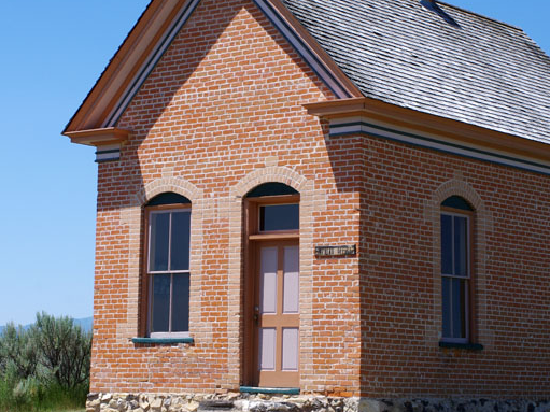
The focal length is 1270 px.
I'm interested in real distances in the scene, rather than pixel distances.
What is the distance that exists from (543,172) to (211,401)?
6.84 m

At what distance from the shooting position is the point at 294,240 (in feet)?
59.7

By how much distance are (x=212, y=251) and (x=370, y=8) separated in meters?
5.28

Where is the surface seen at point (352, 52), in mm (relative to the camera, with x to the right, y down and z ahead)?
(1128, -2241, 18416)

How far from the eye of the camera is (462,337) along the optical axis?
19.2 meters

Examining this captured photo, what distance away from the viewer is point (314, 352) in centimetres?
1742

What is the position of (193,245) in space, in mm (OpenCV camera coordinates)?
(-1221, 594, 18884)

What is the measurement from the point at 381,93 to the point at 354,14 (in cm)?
300

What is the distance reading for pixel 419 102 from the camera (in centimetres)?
1826

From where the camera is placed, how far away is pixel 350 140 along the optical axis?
17459 millimetres

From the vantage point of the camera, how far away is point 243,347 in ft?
59.8

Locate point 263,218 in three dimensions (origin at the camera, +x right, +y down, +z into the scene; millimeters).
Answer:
(-174, 190, 18627)

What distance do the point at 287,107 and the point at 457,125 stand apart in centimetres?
260

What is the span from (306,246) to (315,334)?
1.22m

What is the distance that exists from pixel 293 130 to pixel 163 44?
293 cm

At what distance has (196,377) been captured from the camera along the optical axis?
61.1ft

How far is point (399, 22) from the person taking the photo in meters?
21.5

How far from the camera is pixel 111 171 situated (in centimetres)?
1998
